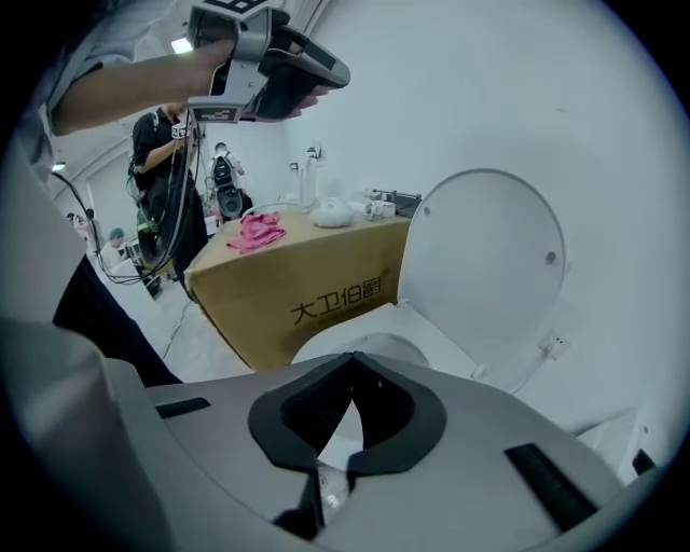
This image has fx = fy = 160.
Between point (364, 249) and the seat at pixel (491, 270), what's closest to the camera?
Of point (364, 249) and the seat at pixel (491, 270), the camera is closer to the seat at pixel (491, 270).
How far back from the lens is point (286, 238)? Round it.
The z-distance from the camera to point (286, 238) is 43 cm.
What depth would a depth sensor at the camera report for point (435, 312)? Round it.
Point (435, 312) lies at roughly 41 cm from the camera.
